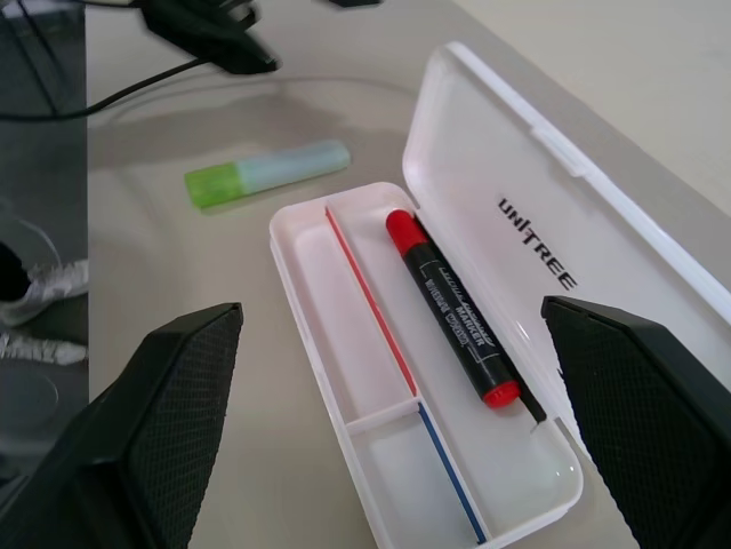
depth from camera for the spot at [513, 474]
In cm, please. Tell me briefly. Close to 19.2 centimetres.
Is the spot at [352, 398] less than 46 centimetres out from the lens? yes
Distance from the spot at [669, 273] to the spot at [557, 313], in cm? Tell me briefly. About 7.4 centimetres apart.
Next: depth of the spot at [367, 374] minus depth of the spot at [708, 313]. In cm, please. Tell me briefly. Roughly 8.7 centimetres.
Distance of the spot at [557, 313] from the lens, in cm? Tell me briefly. Somewhere near 9.6 centimetres.
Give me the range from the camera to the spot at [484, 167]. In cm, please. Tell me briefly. The spot at [484, 167] sits about 21.8 centimetres away.
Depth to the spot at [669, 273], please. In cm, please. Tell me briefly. Roughly 14.3 centimetres.
